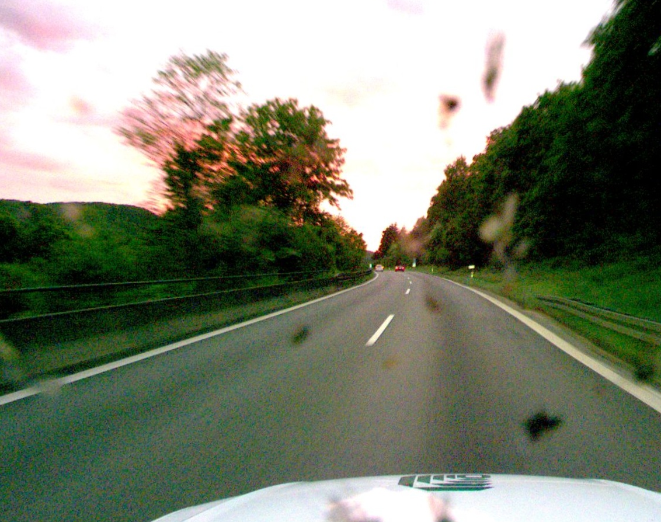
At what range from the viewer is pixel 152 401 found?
7.00 m

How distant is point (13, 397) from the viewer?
24.8ft

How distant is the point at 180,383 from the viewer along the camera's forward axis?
793 cm

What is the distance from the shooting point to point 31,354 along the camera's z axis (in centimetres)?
871

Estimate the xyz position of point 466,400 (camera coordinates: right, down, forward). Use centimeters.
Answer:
(157, 157, 627)

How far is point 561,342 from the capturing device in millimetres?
10667

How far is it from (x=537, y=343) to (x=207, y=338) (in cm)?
692

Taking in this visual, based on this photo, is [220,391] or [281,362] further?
[281,362]

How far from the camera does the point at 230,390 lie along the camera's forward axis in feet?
24.4

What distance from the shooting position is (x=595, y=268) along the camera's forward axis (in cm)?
2303

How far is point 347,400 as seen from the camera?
261 inches

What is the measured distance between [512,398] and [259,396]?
2975 mm

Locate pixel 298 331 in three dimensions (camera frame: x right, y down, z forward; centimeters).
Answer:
(-65, 161, 1357)

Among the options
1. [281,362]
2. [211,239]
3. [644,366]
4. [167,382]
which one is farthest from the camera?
[211,239]

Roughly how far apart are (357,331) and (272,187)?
31089 millimetres

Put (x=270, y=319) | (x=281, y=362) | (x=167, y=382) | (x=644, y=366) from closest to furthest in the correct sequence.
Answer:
1. (x=644, y=366)
2. (x=167, y=382)
3. (x=281, y=362)
4. (x=270, y=319)

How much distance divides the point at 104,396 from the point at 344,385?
9.36 feet

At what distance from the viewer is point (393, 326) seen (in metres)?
14.1

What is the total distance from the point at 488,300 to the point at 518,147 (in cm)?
3269

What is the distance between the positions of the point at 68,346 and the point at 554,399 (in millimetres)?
7208

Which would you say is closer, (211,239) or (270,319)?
(270,319)

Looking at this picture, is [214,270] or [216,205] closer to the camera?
[214,270]

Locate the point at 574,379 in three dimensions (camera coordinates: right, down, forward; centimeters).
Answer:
(326, 157, 711)
